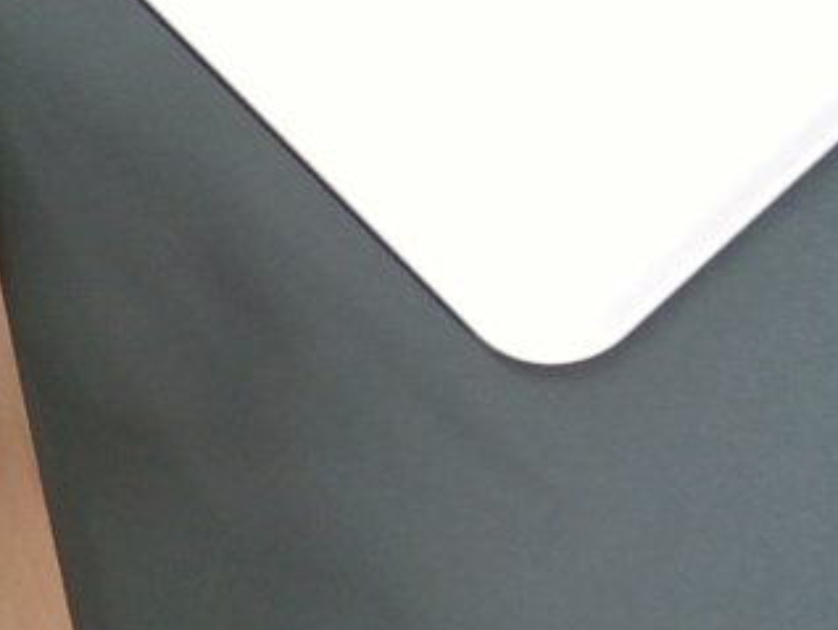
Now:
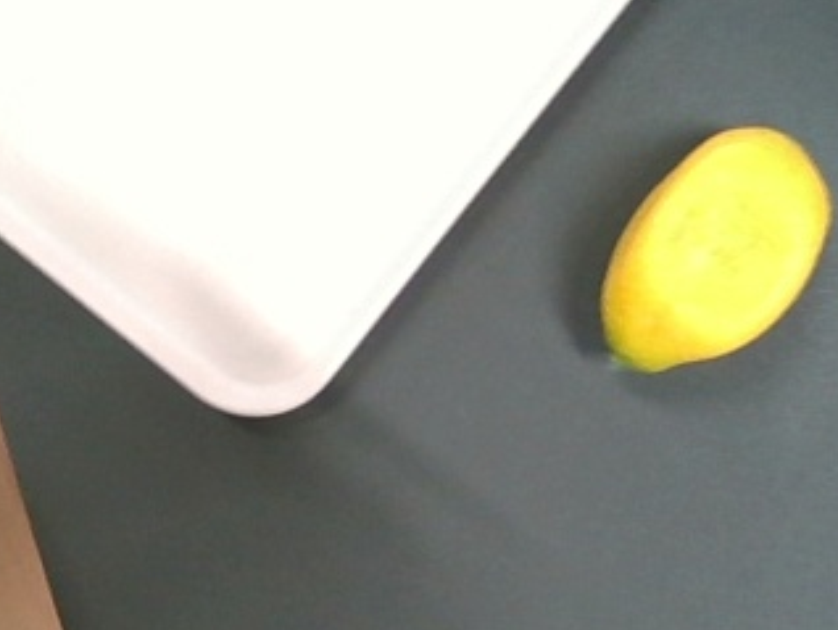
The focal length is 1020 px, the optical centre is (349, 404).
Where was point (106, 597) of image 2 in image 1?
[343, 532]
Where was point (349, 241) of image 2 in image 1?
[667, 193]
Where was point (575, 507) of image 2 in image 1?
out of view
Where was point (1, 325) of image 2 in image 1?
[270, 240]
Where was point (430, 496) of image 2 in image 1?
[705, 468]
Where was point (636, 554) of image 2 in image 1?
out of view
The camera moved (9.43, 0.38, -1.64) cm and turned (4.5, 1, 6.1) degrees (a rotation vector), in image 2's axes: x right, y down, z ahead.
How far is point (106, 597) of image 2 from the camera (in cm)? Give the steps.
In image 1: (343, 532)
Lens distortion: small
Corrected for the turn = (343, 532) rotated by (-4.5, -1, -6.1) degrees = (343, 615)
Disparity in x = 343 − 106 = 237 px
Pixels from centre = 343 − 349 = -6 px
Depth = (focal length × move right − pixels from centre × move ahead) ÷ disparity = (1020 × 9.43 − (-6) × (-1.64)) ÷ 237 = (9618.6 − 9.84) ÷ 237 = 9608.76 ÷ 237 = 40.5 cm
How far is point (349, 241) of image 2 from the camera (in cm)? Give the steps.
In image 1: (667, 193)
Lens distortion: small
Corrected for the turn = (667, 193) rotated by (-4.5, -1, -6.1) degrees = (624, 245)
Disparity in x = 624 − 349 = 275 px
Pixels from centre = 624 − 349 = 275 px
Depth = (focal length × move right − pixels from centre × move ahead) ÷ disparity = (1020 × 9.43 − 275 × (-1.64)) ÷ 275 = (9618.6 − (-451)) ÷ 275 = 10069.6 ÷ 275 = 36.6 cm
